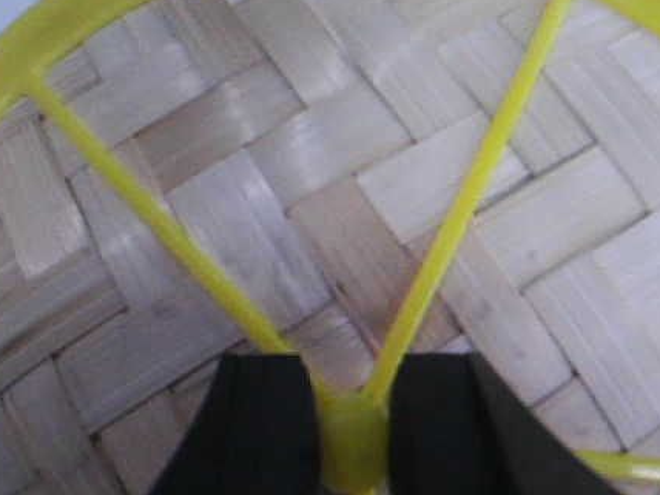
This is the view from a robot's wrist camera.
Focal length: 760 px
Point column 28, row 28 sits 0.146 m from the camera.
Point column 538, row 293 sits 0.133 m from the camera.
Along the camera's viewing axis, point column 517, row 332 is 0.131 m out.
Along the camera's viewing axis, point column 0, row 19 is 0.324 m out.
The distance between the lens and point column 429, row 315 is 0.130 m.
In camera coordinates, point column 84, row 441 has a depth of 0.128 m.
